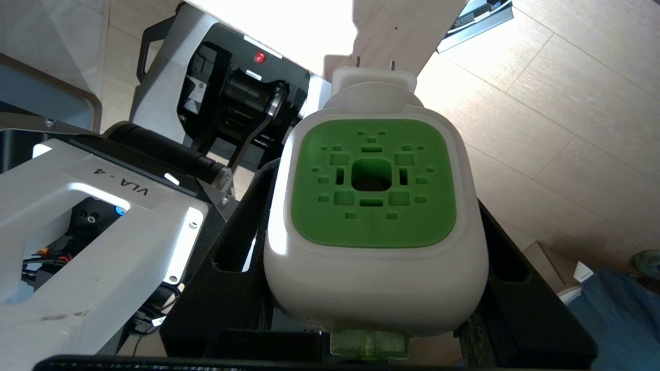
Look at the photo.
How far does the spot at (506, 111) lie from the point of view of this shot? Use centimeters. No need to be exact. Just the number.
105
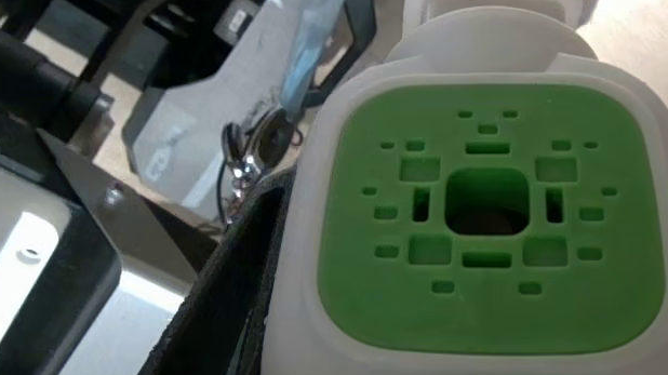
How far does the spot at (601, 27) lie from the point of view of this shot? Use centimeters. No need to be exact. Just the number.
104
